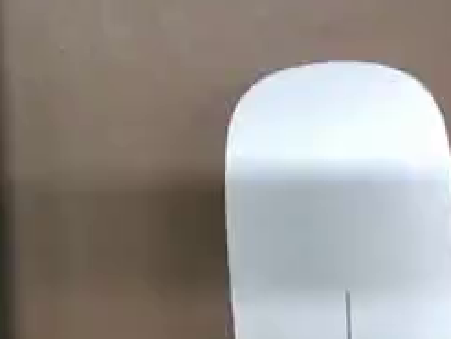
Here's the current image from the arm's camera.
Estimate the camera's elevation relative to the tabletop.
19.1 cm
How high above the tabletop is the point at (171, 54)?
0.0 cm
